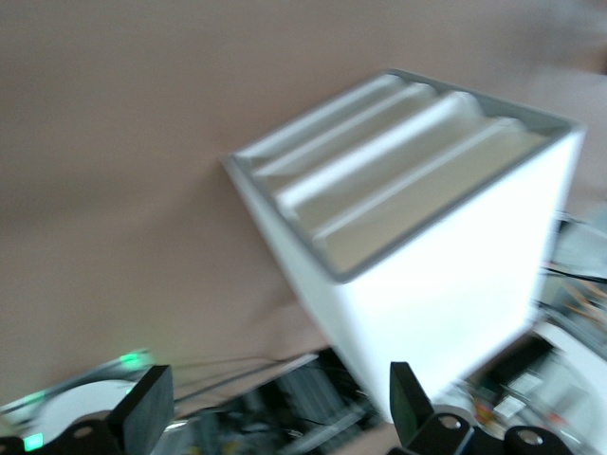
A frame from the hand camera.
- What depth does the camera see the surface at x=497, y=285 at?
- 450 mm
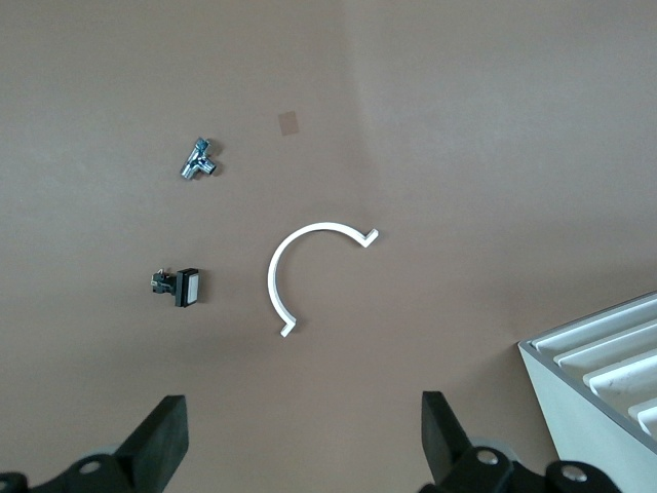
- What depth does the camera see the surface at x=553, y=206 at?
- 559 mm
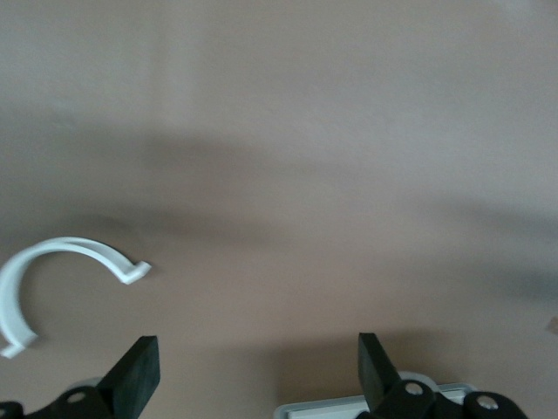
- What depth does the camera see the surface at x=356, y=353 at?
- 465 mm
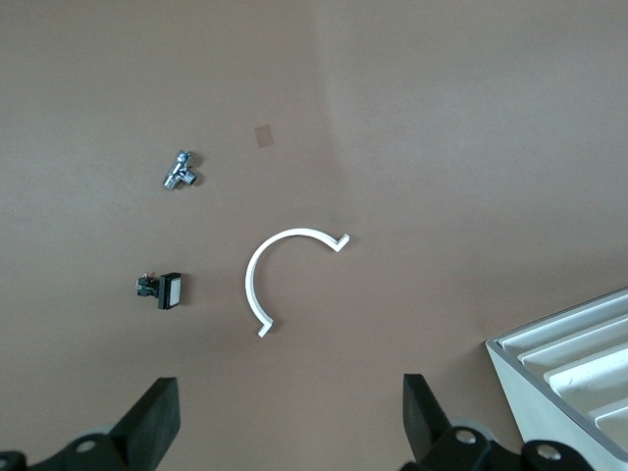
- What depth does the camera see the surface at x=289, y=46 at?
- 542 mm
